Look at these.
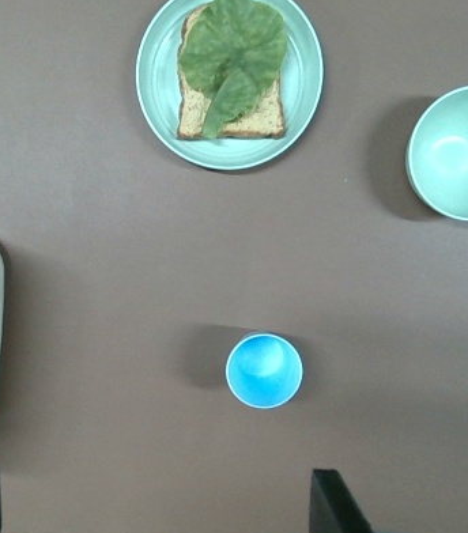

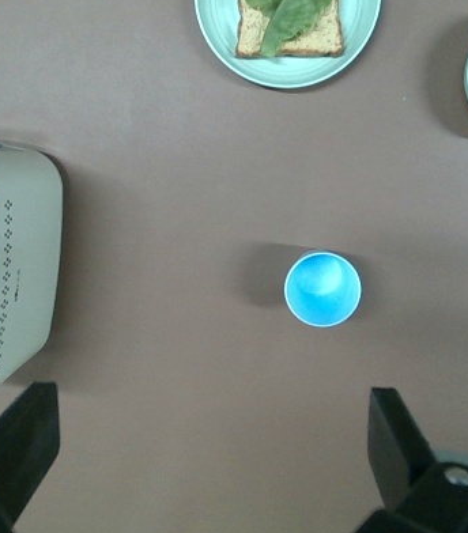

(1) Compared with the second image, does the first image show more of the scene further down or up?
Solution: up
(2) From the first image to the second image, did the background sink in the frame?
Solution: no
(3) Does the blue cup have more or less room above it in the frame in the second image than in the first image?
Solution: less
